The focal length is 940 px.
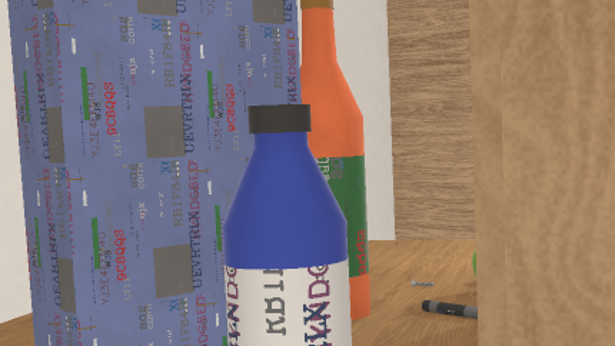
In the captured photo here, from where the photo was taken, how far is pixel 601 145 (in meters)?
0.303

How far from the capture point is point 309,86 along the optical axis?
859 millimetres

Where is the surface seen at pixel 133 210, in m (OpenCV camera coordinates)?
(-0.110, 0.025, 0.625)

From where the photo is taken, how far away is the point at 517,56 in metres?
0.321

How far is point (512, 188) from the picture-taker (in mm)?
325

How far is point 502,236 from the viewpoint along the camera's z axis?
334 mm

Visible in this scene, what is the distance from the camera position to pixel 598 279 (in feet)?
1.005

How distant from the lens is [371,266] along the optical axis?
3.905ft

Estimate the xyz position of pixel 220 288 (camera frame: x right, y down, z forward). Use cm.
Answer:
(-6.0, 8.1, 67.1)

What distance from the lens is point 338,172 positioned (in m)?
0.851

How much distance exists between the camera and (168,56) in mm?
643
